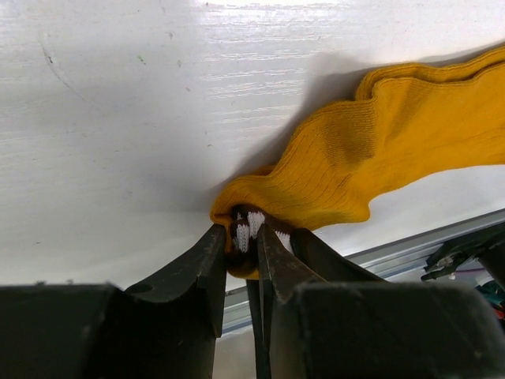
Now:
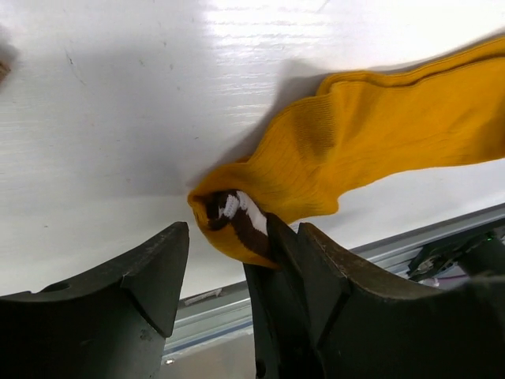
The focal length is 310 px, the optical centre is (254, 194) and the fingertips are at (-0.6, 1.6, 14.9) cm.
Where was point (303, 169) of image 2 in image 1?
[332, 177]
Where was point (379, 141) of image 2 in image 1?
[420, 142]
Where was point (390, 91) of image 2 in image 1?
[442, 88]
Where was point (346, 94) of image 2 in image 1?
[389, 93]
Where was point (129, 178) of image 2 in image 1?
[130, 192]
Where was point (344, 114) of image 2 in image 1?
[385, 115]
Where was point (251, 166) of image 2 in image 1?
[272, 180]
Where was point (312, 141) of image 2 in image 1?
[344, 149]
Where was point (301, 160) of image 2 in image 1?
[330, 168]
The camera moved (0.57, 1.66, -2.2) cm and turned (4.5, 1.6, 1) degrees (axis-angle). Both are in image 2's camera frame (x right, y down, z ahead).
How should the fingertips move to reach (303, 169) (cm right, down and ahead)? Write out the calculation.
In image 1: (332, 177)
Lens distortion: small
With the camera's turn undone = (332, 177) rotated by (-4.5, -1.6, -1) degrees = (323, 200)
Shift in y = 200 - 169 = 31 px
Pixels from centre = 200 - 194 = 6 px
Depth = (focal length · move down - pixels from centre · move ahead) / shift = (310 · 1.66 - 6 · (-2.2)) / 31 = (514.6 - (-13.2)) / 31 = 527.8 / 31 = 17.0 cm
Right of the camera = (x - centre x) · depth / focal length = (303 - 254) · 17.0 / 310 = 2.7 cm
Down from the camera = (y - centre y) · depth / focal length = (169 - 194) · 17.0 / 310 = -1.4 cm
From the fingertips = (right, down, depth) - fingertips = (2.7, -1.4, 17.0) - (-0.6, 1.6, 14.9) = (3.3, -3.0, 2.1) cm
Between the fingers? no
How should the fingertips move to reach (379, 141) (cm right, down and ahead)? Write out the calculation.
In image 1: (420, 142)
Lens distortion: small
With the camera's turn undone = (420, 142) rotated by (-4.5, -1.6, -1) degrees = (407, 165)
Shift in x = 407 - 379 = 28 px
Pixels from centre = 407 - 254 = 153 px
Depth = (focal length · move right - pixels from centre · move ahead) / shift = (310 · 0.57 - 153 · (-2.2)) / 28 = (176.7 - (-336.6)) / 28 = 513.3 / 28 = 18.3 cm
Right of the camera = (x - centre x) · depth / focal length = (379 - 254) · 18.3 / 310 = 7.4 cm
Down from the camera = (y - centre y) · depth / focal length = (141 - 194) · 18.3 / 310 = -3.1 cm
From the fingertips = (right, down, depth) - fingertips = (7.4, -3.1, 18.3) - (-0.6, 1.6, 14.9) = (8.0, -4.7, 3.4) cm
Between the fingers? no
